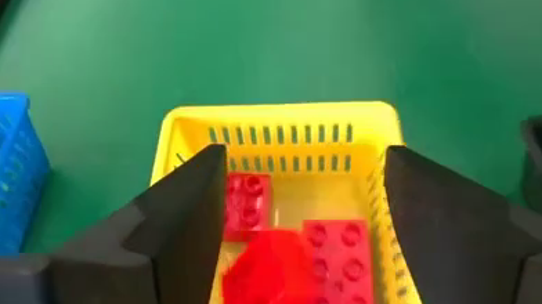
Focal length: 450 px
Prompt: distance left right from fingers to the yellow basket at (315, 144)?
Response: Estimate: 1.5cm to the right.

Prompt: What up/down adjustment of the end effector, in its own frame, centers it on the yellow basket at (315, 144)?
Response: It's 5.1cm down in the gripper's frame.

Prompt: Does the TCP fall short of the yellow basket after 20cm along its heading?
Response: No

